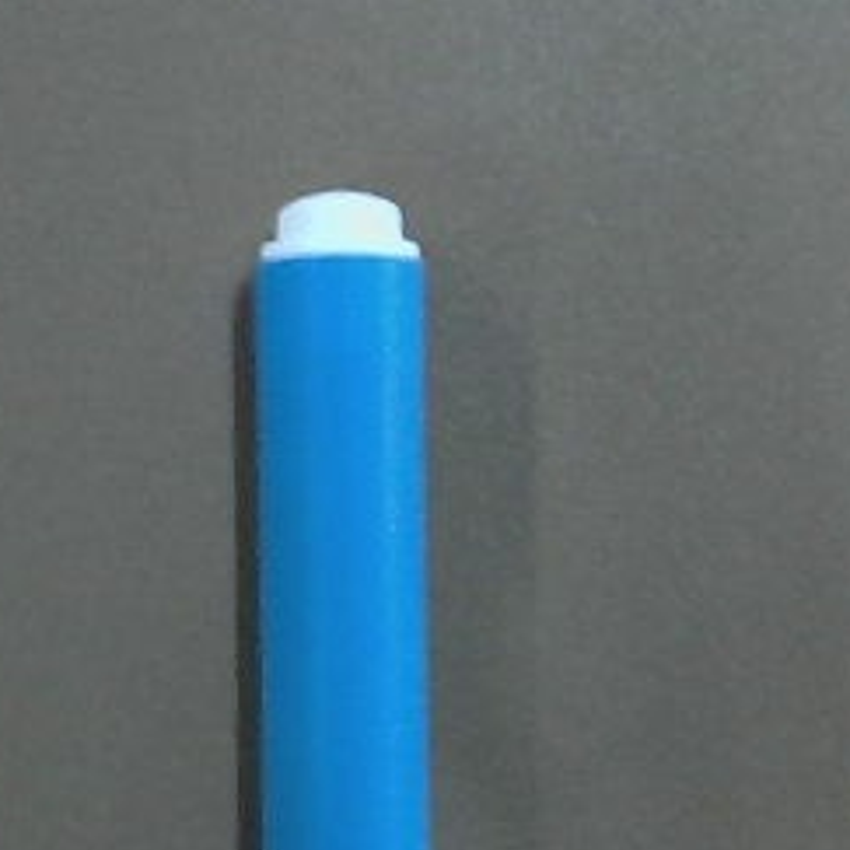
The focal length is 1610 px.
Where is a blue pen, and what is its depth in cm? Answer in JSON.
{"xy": [341, 267], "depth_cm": 15.0}
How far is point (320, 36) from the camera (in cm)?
16.4
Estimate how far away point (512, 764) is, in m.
0.159
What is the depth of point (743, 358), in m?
0.162
